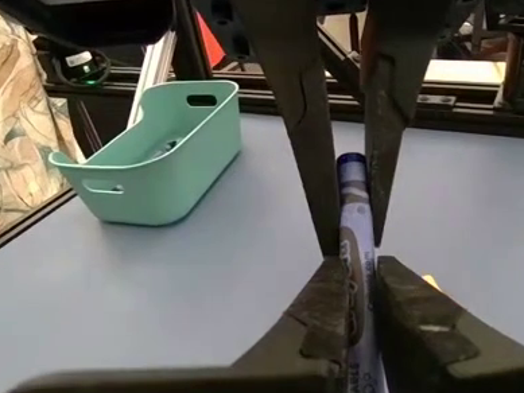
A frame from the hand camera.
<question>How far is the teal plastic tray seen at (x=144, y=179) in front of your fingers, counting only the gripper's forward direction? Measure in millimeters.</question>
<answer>192 mm</answer>
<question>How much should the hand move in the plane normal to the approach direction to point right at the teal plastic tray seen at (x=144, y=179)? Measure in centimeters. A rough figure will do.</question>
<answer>Left: 13 cm / down: 3 cm</answer>
